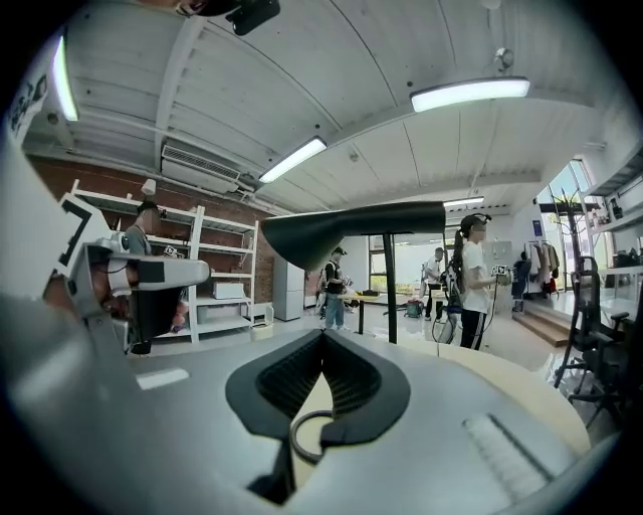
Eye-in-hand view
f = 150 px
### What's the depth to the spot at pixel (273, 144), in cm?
About 163.3 centimetres.

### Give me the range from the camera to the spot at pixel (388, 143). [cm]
About 156.2 centimetres.

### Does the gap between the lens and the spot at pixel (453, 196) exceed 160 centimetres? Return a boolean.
True

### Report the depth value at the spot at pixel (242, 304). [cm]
About 253.4 centimetres.

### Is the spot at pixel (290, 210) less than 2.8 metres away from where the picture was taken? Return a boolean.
False

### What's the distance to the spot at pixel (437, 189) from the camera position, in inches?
About 85.5 inches.

